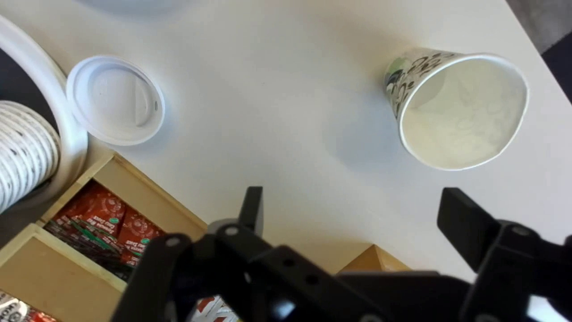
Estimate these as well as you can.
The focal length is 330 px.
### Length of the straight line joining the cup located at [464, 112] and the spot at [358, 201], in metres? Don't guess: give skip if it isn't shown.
Around 0.167 metres.

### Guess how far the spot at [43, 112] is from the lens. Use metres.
It's roughly 0.325 metres from the lens.

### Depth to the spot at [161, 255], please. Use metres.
Around 0.101 metres.

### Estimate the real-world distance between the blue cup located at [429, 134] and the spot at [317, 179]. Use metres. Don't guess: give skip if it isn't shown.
skip

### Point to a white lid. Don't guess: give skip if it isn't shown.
[117, 100]

